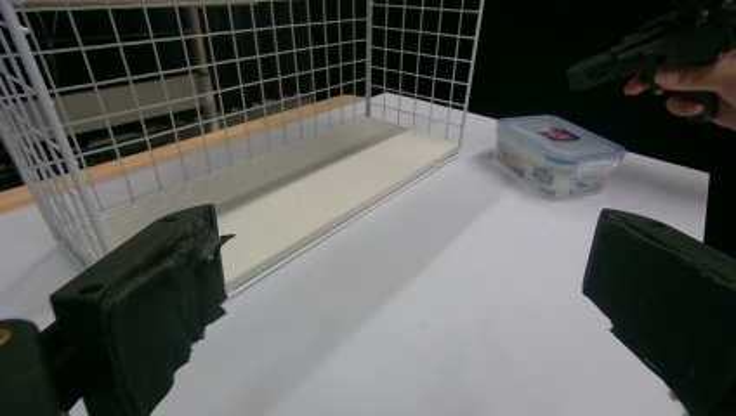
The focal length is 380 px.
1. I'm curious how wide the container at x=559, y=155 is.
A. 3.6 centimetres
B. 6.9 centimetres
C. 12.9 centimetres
C
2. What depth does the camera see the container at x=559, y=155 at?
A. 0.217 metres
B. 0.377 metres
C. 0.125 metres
B
